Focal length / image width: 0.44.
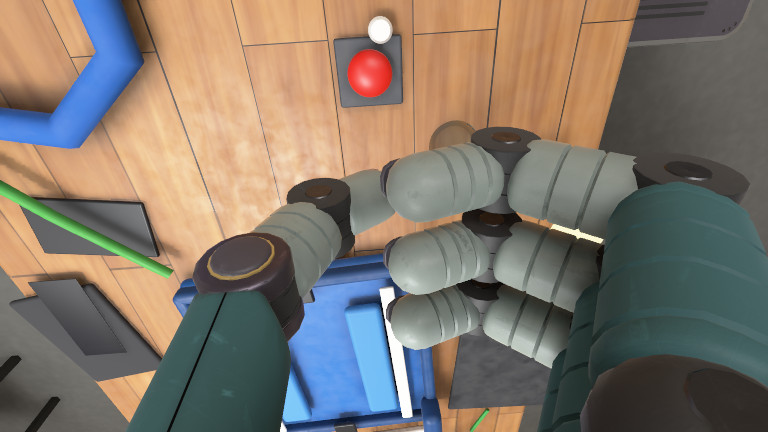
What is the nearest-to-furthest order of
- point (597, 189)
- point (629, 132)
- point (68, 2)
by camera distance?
point (597, 189), point (68, 2), point (629, 132)

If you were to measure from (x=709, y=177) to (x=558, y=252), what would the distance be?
49 mm

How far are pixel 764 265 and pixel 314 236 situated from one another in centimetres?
13.3

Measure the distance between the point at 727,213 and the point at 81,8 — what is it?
0.64 m

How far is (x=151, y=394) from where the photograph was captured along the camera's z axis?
89mm

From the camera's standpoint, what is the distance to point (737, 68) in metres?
1.33

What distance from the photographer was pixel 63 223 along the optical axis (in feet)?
2.06

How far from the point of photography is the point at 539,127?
0.63 m

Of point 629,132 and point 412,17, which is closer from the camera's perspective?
point 412,17

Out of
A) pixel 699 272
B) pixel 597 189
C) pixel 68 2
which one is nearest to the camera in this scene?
pixel 699 272

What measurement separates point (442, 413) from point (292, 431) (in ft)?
1.50

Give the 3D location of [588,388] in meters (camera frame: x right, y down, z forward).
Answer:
(0.053, 0.044, 0.091)

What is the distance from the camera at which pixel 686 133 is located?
1457 mm

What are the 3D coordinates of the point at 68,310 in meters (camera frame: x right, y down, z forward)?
(-0.696, 0.208, 0.779)

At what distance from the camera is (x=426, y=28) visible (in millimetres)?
537

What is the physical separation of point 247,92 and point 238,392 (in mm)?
572

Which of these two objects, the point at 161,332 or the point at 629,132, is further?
the point at 629,132

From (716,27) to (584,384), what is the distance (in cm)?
137.5

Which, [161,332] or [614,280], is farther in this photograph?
[161,332]

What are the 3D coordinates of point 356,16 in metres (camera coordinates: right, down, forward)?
(-0.041, -0.296, 0.524)

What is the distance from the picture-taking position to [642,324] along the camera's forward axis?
63mm

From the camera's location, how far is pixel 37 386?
2.12 metres

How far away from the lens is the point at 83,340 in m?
0.83
